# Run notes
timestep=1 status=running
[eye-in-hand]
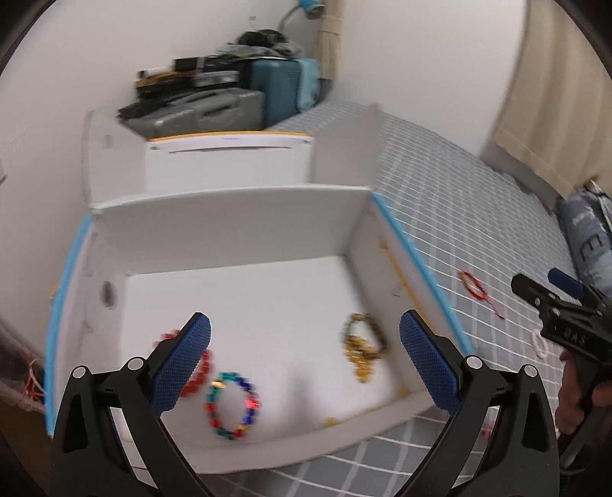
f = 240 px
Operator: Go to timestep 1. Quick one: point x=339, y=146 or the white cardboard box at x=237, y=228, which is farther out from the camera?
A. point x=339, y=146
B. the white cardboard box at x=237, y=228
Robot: A. point x=339, y=146
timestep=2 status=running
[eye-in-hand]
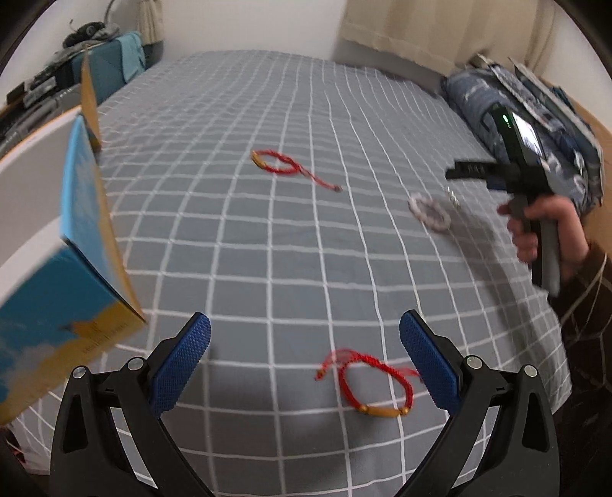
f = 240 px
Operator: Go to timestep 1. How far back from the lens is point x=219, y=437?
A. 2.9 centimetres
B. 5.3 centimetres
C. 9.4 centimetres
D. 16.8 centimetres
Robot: D. 16.8 centimetres
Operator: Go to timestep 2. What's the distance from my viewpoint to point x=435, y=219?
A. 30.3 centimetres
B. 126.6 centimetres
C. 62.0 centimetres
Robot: A. 30.3 centimetres
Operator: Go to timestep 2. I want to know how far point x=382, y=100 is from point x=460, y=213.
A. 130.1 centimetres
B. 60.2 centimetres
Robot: B. 60.2 centimetres
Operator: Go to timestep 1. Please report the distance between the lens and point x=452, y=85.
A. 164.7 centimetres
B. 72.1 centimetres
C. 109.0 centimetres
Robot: B. 72.1 centimetres
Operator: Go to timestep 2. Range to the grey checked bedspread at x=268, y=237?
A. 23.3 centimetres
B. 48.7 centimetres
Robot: A. 23.3 centimetres
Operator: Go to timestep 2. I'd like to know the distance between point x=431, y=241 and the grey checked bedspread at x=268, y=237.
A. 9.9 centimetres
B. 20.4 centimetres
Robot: B. 20.4 centimetres
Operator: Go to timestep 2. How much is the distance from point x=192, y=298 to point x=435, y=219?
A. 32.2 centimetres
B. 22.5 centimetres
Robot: A. 32.2 centimetres
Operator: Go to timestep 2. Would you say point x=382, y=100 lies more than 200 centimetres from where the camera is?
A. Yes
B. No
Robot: B. No
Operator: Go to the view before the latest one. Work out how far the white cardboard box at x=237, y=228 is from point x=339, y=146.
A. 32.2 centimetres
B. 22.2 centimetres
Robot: B. 22.2 centimetres
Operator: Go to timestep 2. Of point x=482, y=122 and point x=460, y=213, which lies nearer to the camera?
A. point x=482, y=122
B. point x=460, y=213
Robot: B. point x=460, y=213
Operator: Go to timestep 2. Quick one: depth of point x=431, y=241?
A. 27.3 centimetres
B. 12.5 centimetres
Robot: A. 27.3 centimetres
